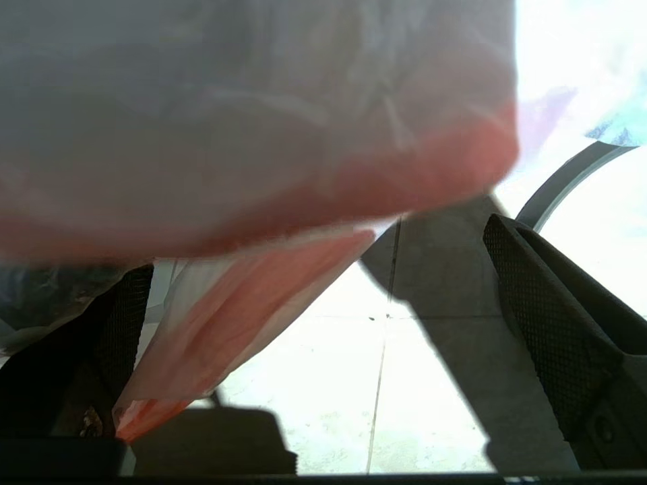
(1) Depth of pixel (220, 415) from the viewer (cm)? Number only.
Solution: 45.0
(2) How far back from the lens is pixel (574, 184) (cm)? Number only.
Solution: 36.3
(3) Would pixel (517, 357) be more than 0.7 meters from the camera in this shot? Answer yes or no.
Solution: No
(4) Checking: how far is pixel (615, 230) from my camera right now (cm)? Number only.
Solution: 38.9
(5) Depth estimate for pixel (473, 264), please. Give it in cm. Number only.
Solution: 39.5
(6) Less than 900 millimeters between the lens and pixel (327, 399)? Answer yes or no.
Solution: Yes
